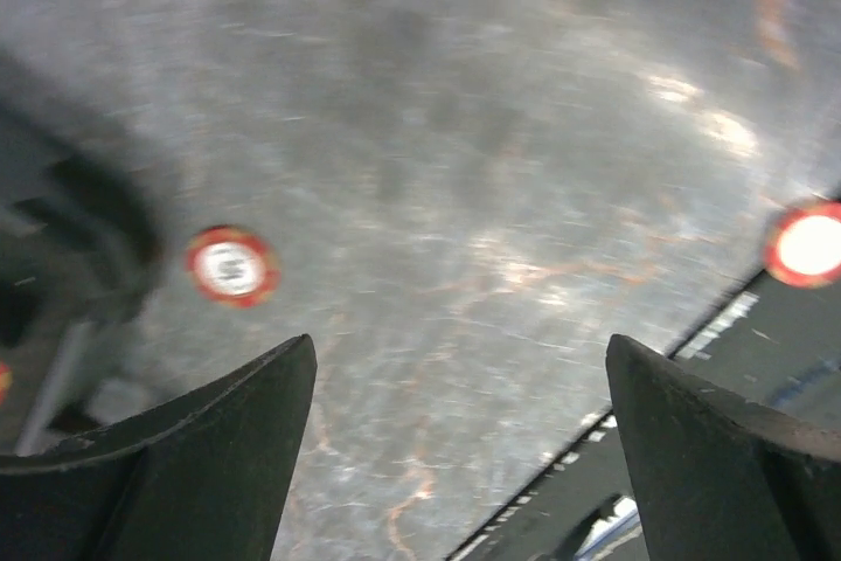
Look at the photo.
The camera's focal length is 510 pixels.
Input: For the next grasp on the red-and-white poker chip near (234, 268), shift left or shift right? Answer in a sentence.
Output: To line up with the red-and-white poker chip near (234, 268), the gripper must shift left.
Input: Could you work out how far sideways the hand has to go to line up with the red-white poker chip near (818, 240)? Answer in a sentence.
Output: The lateral shift required before the jaws line up with the red-white poker chip near (818, 240) is 15.7 cm to the right.
Input: Going 20 cm along the direction the fingers point: short of the red-and-white poker chip near (234, 268) still?
Output: no
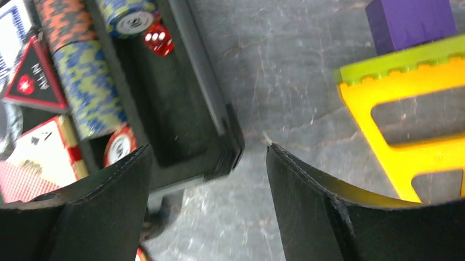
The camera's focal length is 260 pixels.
Input: For the next grasp on the red die, shift left or shift right? Answer in a sentence.
Output: To line up with the red die, the gripper must shift left.
Input: Going 4 cm along the direction the fingers point: short of the red die still?
Output: yes
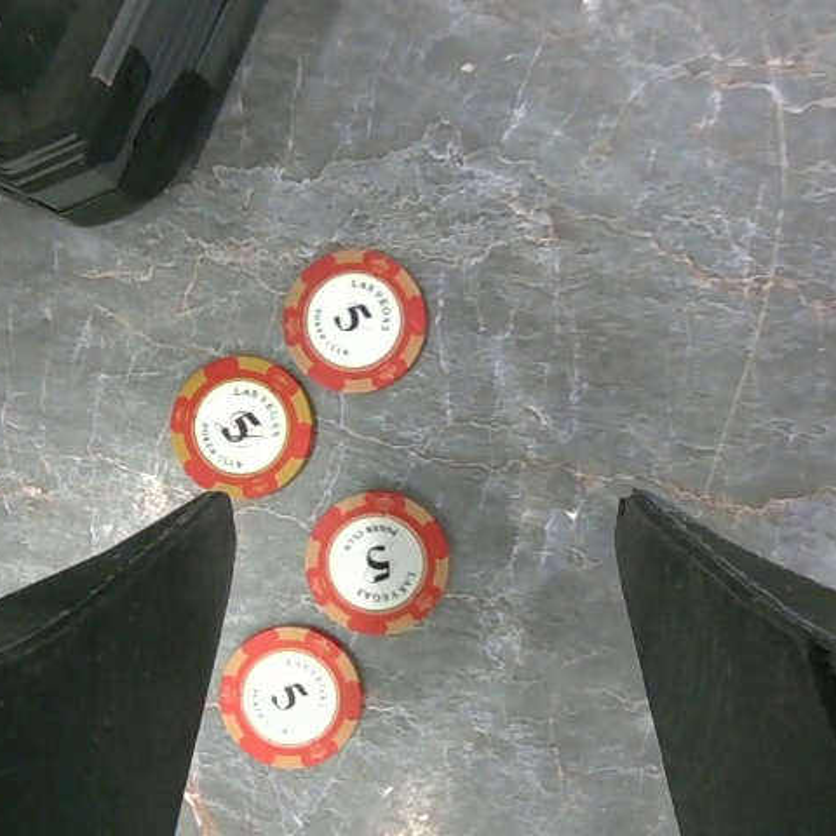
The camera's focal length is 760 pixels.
Input: For the next grasp on the red-white poker chip near (356, 321), shift left or shift right? Answer in a sentence.
Output: To line up with the red-white poker chip near (356, 321), the gripper must shift left.
Input: Going 10 cm along the direction the fingers point: short of the red-white poker chip near (356, 321) still?
Output: no
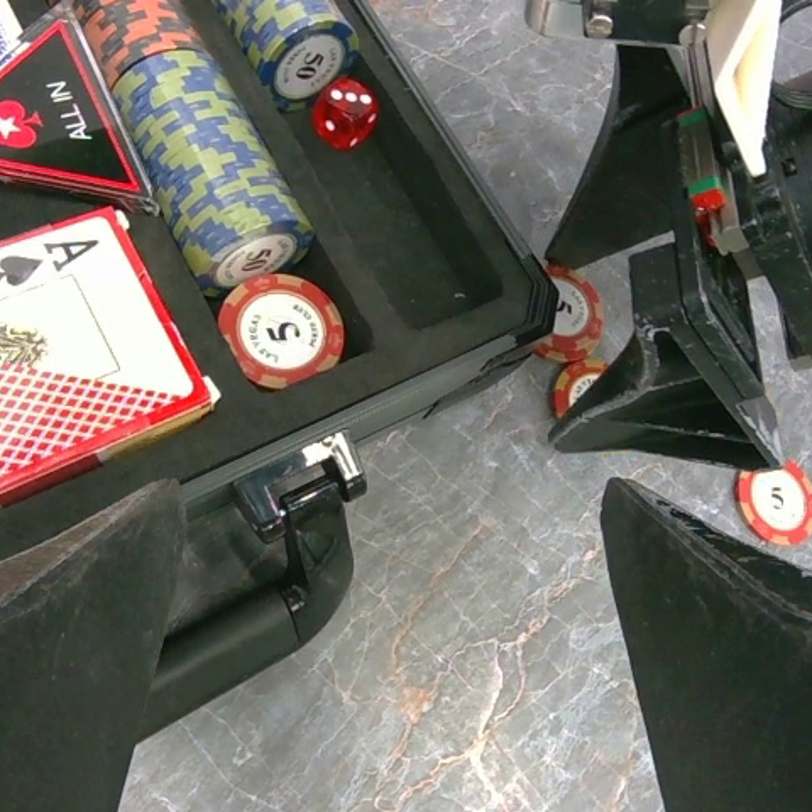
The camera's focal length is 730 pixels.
Input: For the next grasp on the red die, shift left or shift right? Answer in a sentence.
Output: To line up with the red die, the gripper must shift left.
Input: Going 25 cm along the direction the fingers point: short of the red die still?
Output: no
